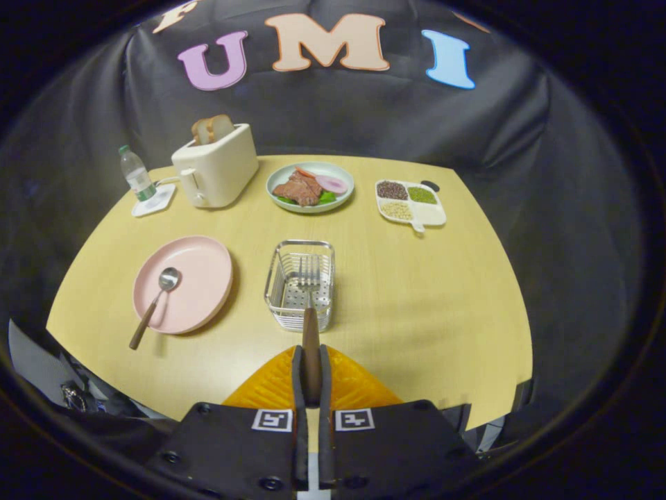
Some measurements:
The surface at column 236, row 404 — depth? 6.7 cm
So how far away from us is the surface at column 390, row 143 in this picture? 69.6 cm
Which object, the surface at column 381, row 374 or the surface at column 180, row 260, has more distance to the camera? the surface at column 180, row 260
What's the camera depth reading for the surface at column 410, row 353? 28.8 cm
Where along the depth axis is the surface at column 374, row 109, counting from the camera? 60.3 cm
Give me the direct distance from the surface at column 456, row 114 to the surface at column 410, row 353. 79.1 cm
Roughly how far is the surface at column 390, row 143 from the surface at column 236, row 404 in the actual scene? 84.0 cm
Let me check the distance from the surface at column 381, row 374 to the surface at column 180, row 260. 42.9 cm
